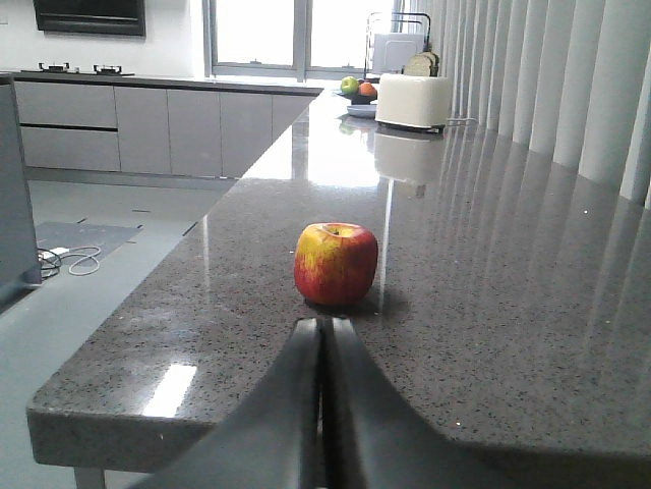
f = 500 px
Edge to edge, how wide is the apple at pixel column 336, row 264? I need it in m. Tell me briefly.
Around 0.071 m across.
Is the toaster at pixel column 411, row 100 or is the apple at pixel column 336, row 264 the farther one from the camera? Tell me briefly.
The toaster is the farther one.
